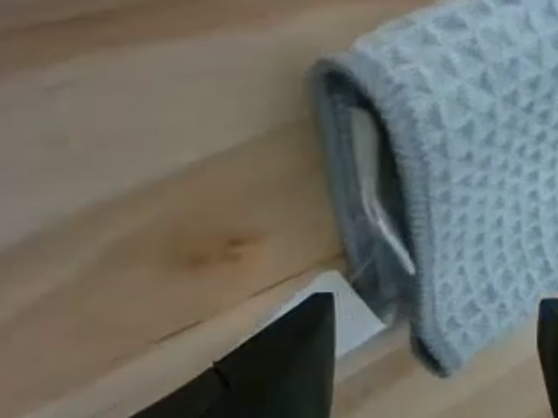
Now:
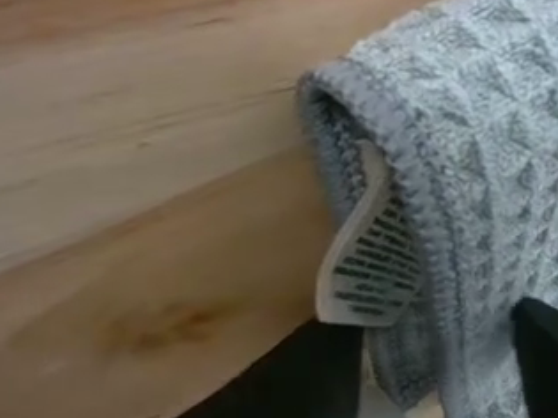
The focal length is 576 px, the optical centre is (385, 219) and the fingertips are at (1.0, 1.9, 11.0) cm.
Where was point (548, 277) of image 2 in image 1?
[492, 218]
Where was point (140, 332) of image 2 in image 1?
[192, 253]
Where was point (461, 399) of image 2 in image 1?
[429, 313]
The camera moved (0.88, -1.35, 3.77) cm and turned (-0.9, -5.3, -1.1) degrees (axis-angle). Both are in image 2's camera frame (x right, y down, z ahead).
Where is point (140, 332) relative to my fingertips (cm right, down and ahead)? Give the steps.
In image 1: (192, 253)
Lens distortion: small
Corrected for the turn = (192, 253) rotated by (0.9, 5.3, 1.1) degrees = (249, 240)
Shift in x = 249 - 140 = 109 px
Pixels from centre = 249 - 385 = -136 px
Depth = (focal length × move right - pixels from centre × move ahead) / shift = (576 × 0.88 - (-136) × 3.77) / 109 = (506.88 - (-512.72)) / 109 = 1019.6 / 109 = 9.4 cm
Right of the camera = (x - centre x) × depth / focal length = (140 - 385) × 9.4 / 576 = -4.0 cm
Down from the camera = (y - centre y) × depth / focal length = (332 - 219) × 9.4 / 576 = 1.8 cm
From the fingertips = (right, down, depth) - fingertips = (-4.0, 1.8, 9.4) - (1.0, 1.9, 11.0) = (-5.0, -0.1, -1.6) cm
Between the fingers? no
